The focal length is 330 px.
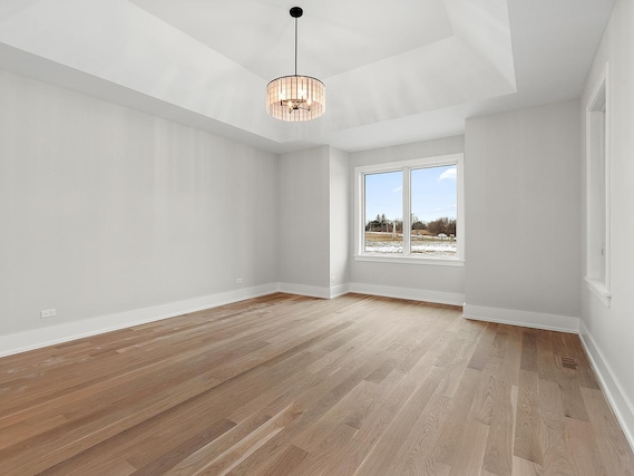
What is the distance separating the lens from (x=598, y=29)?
277cm

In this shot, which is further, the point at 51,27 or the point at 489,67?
the point at 489,67

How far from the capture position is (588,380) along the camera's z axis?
2780mm

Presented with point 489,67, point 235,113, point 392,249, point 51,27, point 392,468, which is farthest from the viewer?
point 392,249

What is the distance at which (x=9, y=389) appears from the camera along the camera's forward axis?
2548 millimetres

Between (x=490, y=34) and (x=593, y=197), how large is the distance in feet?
6.33

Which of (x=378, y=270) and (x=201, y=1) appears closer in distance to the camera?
(x=201, y=1)

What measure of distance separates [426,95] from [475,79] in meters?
0.59

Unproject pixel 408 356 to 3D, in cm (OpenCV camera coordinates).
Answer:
(89, 116, 331)

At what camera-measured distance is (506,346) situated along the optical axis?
3.61 metres

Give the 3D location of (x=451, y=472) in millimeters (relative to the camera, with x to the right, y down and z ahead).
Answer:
(676, 1179, 1710)

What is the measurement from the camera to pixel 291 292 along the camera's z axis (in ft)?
21.7

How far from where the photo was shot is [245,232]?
6.08 meters

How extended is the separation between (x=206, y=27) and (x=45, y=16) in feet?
4.80

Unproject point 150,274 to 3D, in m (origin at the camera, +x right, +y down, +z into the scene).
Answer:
(-2.31, 0.51, 4.57)

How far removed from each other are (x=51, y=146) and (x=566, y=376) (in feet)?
18.0

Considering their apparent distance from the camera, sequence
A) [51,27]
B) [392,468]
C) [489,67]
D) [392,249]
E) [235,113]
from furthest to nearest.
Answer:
[392,249], [235,113], [489,67], [51,27], [392,468]

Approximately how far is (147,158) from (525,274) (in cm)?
526

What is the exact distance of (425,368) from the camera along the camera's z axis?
3.02 meters

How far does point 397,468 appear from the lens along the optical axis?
1.73 m

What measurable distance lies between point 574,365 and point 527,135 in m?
2.80

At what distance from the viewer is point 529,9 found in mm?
2538

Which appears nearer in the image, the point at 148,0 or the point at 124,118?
the point at 148,0
